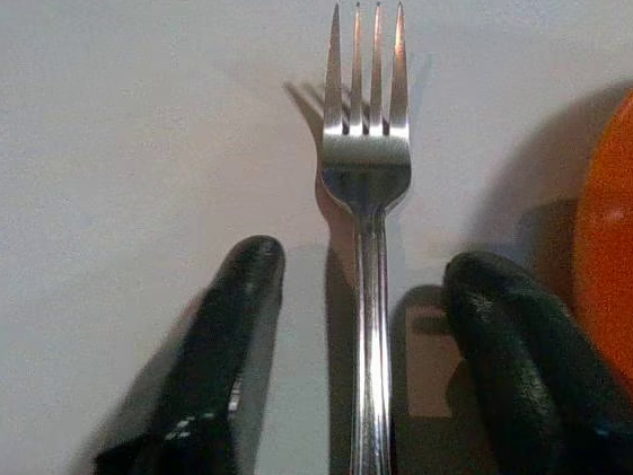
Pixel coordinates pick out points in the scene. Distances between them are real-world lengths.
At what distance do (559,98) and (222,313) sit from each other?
12.0cm

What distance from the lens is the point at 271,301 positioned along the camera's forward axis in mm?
89

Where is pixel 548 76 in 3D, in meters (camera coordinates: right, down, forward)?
(0.072, -0.050, 0.139)

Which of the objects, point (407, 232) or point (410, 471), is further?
point (407, 232)

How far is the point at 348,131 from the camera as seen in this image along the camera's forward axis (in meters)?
0.129

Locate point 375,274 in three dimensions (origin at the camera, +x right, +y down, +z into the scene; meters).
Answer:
(0.013, 0.009, 0.105)

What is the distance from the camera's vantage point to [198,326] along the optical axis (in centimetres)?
7.1

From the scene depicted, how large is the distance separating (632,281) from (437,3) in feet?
0.368

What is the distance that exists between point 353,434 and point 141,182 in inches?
3.31

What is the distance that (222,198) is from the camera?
121mm

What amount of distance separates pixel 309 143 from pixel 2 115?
0.092m

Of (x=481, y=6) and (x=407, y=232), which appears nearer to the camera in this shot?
(x=407, y=232)

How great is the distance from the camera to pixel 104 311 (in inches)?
4.19

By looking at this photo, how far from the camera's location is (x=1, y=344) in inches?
4.10

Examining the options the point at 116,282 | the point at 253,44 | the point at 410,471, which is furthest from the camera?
the point at 253,44

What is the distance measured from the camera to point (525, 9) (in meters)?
0.156

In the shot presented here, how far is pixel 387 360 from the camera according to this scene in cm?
9.3

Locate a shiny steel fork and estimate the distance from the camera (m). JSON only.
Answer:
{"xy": [366, 186], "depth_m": 0.116}
